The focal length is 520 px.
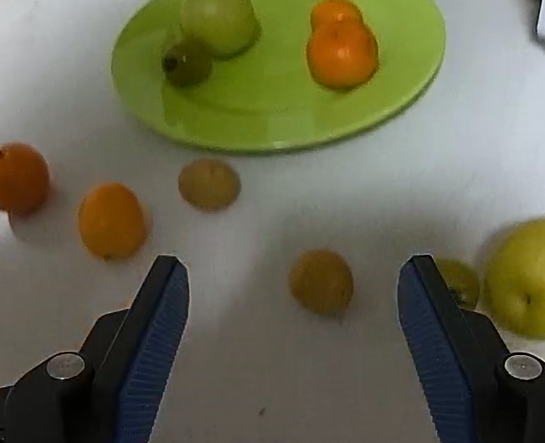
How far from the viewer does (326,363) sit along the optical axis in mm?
207

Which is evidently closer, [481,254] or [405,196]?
[481,254]

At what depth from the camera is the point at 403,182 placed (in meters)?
0.256

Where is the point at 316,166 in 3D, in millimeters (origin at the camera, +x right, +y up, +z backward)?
(23, 29, -270)

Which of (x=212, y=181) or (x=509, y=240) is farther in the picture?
(x=212, y=181)

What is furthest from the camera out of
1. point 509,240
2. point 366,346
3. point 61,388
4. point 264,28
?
point 264,28

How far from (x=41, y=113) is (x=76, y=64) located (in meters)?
0.055

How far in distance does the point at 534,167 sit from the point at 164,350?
0.734 ft

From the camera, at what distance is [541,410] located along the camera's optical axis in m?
0.068

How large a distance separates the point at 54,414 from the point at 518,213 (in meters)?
0.226

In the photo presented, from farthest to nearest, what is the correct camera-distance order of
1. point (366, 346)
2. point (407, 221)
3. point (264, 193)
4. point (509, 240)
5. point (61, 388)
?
point (264, 193), point (407, 221), point (366, 346), point (509, 240), point (61, 388)

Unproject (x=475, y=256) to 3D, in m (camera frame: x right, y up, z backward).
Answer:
(0.093, -0.019, -0.225)

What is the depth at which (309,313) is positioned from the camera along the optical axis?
22.1 centimetres

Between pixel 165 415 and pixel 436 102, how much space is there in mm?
222

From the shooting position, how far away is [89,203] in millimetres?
237

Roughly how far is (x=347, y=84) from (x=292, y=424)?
0.183m

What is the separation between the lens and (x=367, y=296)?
8.74 inches

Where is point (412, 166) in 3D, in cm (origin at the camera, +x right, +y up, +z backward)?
(7.3, 2.8, -26.2)

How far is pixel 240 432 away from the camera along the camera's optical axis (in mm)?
194

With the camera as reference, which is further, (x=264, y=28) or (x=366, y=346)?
(x=264, y=28)

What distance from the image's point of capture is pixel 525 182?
24.5cm

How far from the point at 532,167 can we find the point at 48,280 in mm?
258

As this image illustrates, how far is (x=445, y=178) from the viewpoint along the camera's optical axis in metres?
0.253
